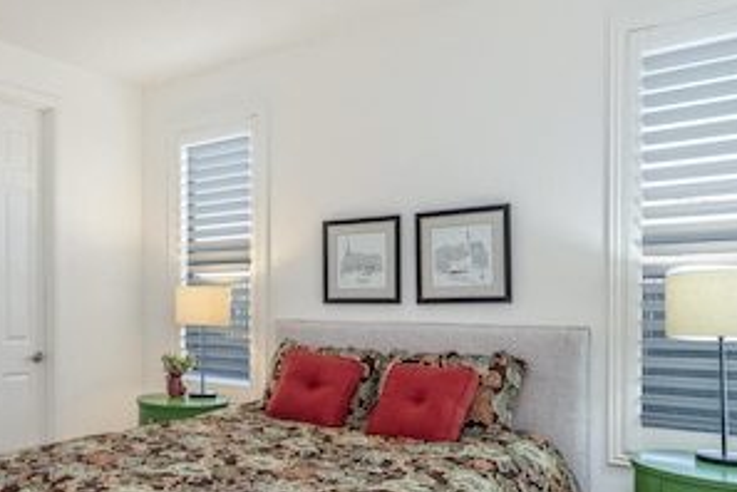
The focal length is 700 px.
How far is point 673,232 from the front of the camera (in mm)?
3046

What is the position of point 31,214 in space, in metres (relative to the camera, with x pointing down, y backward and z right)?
(-0.19, -3.80, -1.97)

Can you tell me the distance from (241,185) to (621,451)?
2.41m

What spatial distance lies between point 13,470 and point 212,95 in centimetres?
287

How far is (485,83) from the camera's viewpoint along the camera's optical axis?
137 inches

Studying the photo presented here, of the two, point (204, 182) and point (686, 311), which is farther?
point (204, 182)

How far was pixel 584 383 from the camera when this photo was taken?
310 cm

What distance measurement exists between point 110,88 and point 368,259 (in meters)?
2.07

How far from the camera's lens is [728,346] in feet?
9.60

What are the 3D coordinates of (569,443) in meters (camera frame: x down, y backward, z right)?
(0.83, -3.05, 0.80)

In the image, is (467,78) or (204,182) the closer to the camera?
(467,78)

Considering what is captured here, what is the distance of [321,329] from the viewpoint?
146 inches

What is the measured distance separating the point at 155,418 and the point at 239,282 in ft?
3.15

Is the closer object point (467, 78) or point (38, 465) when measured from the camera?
point (38, 465)

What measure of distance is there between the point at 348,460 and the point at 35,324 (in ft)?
7.83

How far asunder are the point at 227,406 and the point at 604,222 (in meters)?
2.02

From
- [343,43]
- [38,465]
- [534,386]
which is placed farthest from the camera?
[343,43]

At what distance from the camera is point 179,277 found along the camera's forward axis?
14.1 ft

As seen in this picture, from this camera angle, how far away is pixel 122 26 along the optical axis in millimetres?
3586

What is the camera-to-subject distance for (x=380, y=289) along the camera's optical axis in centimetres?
362

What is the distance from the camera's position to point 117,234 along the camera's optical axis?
429 centimetres

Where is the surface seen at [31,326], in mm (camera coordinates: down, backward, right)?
(461, -3743, -1972)

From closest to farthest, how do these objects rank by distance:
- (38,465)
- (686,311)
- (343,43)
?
(38,465)
(686,311)
(343,43)
